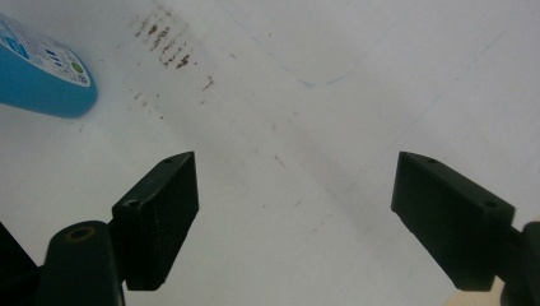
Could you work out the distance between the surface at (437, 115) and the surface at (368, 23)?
100 millimetres.
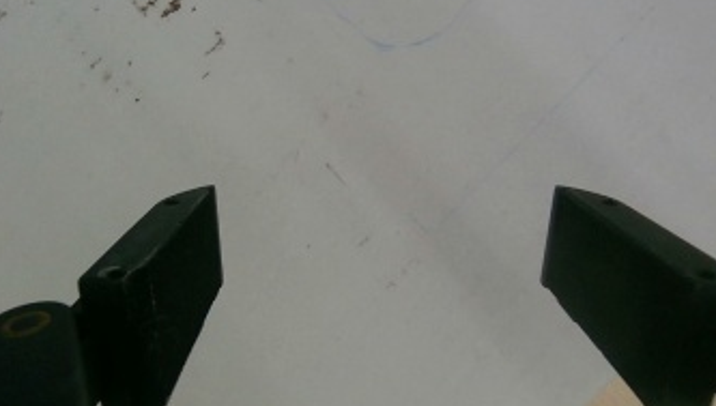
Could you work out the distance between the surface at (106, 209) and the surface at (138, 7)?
115 millimetres.
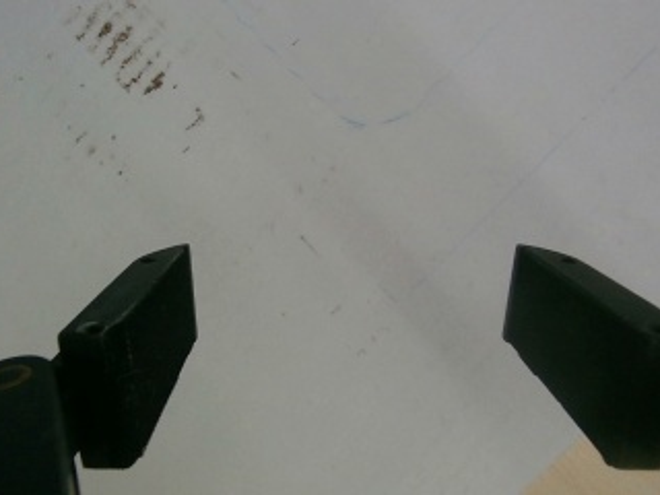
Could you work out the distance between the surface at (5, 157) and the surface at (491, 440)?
324 millimetres.
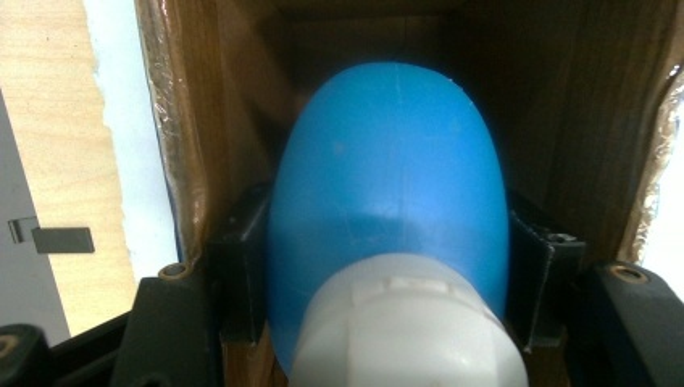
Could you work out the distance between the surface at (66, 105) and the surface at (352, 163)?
261 millimetres.
